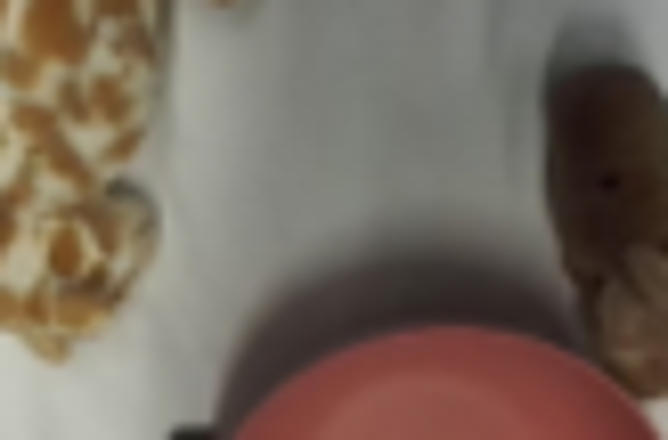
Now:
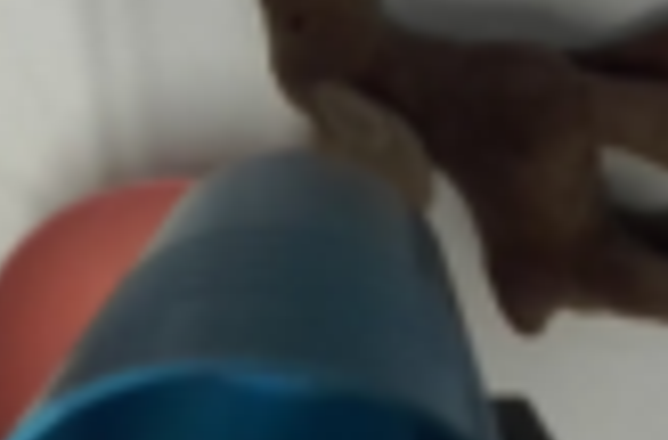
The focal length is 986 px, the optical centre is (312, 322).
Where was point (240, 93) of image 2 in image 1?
[490, 237]
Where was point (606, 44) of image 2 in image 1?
out of view
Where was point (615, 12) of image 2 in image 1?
out of view
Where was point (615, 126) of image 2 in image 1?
out of view
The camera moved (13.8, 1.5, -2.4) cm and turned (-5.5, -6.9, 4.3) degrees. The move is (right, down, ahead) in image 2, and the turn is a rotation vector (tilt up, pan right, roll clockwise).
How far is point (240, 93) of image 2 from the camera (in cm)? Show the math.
In image 1: (490, 237)
Lens distortion: small
With the camera's turn undone = (490, 237) rotated by (5.5, 6.9, -4.3) degrees = (608, 118)
Disparity in x = 608 - 240 = 368 px
Pixels from centre = 608 - 312 = 296 px
Depth = (focal length * move right - pixels from centre * move ahead) / disparity = (986 * 13.8 - 296 * (-2.4)) / 368 = (13606.8 - (-710.4)) / 368 = 14317.2 / 368 = 38.9 cm
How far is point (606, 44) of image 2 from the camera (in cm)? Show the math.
In image 1: out of view, so can't triangulate
Depth by eye ~ 36.3 cm
